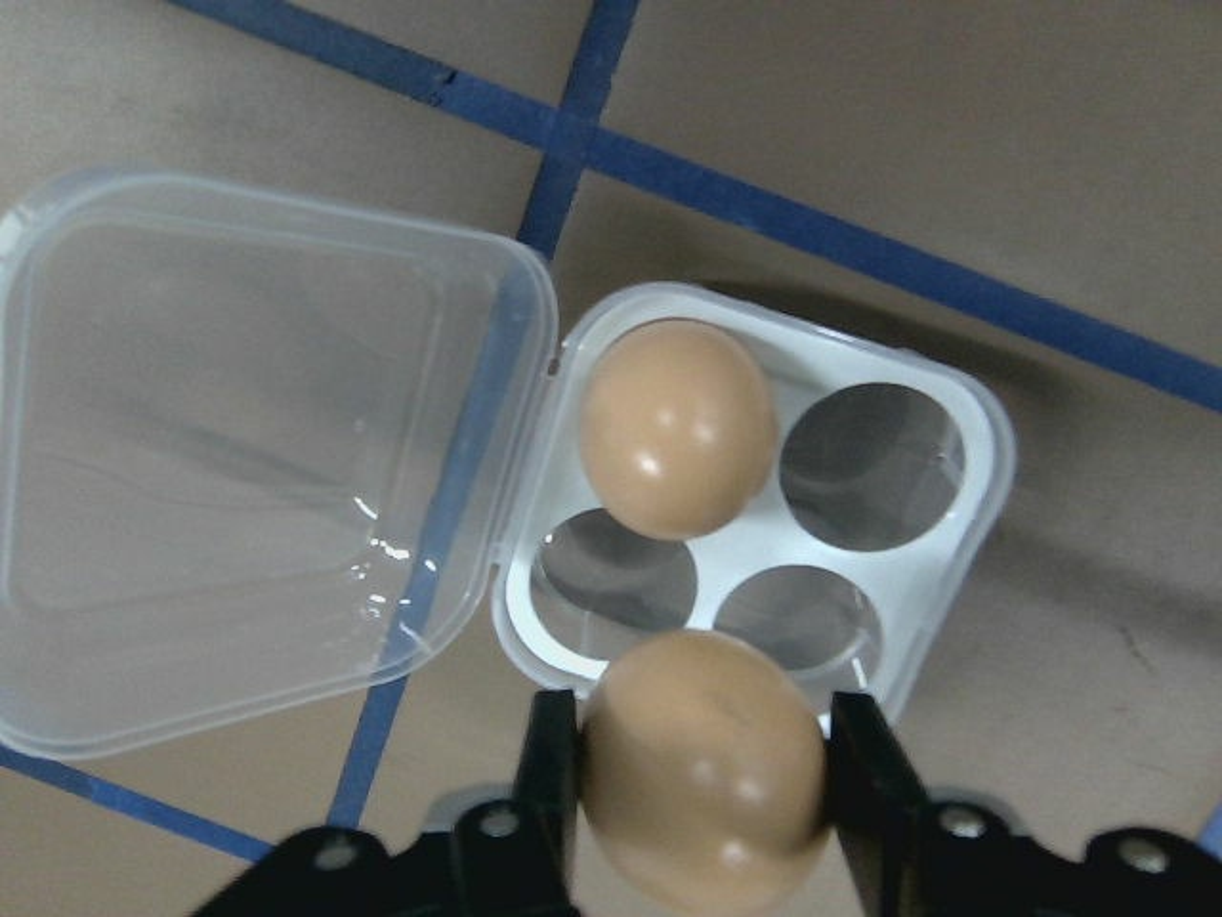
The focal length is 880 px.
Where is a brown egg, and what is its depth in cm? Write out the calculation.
Location: (676, 405)
Edge pixels: (650, 323), (703, 534)
Span in the image = sqrt((703 - 650)^2 + (534 - 323)^2) = 218 px
True span: about 4.5 cm
Distance = focal length * true span / span in the image = 880 * 4.5 / 218 = 18.2 cm
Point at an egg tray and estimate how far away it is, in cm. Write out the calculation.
Location: (837, 572)
Edge pixels: (527, 458), (959, 585)
Span in the image = sqrt((959 - 527)^2 + (585 - 458)^2) = 450 px
True span: about 10.2 cm
Distance = focal length * true span / span in the image = 880 * 10.2 / 450 = 19.9 cm
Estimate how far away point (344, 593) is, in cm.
24.7
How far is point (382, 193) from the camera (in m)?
0.216
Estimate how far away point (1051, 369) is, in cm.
21.6
